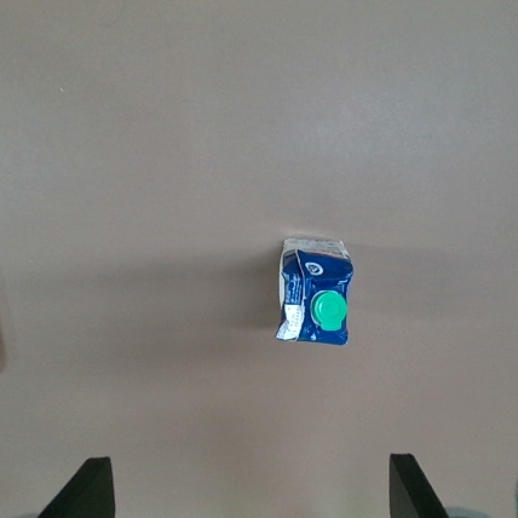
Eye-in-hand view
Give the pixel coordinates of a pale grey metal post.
Not visible.

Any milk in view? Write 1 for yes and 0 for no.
1

